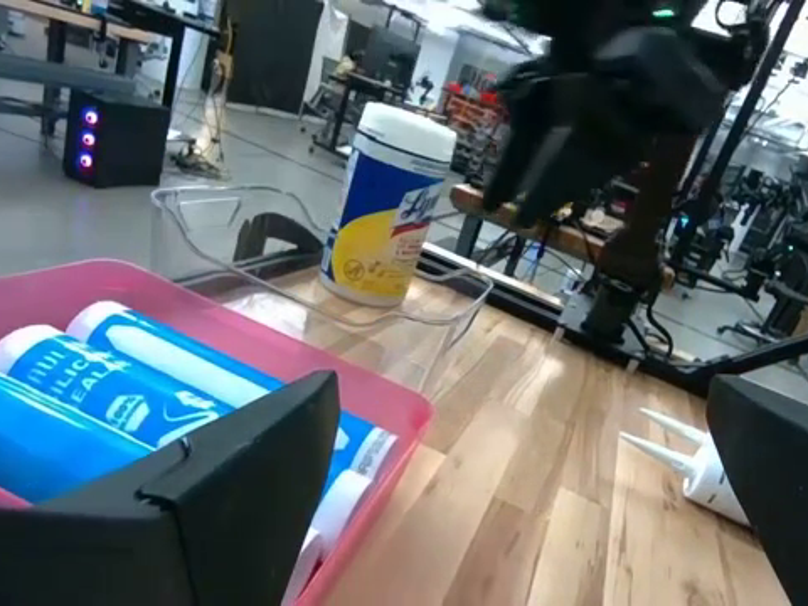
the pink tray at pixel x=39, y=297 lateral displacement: left by 11.2 inches
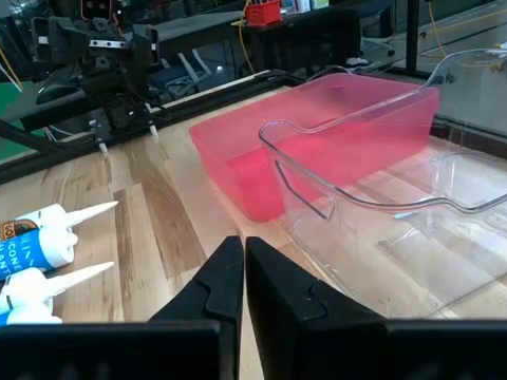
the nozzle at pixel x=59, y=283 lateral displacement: left by 6.0 inches
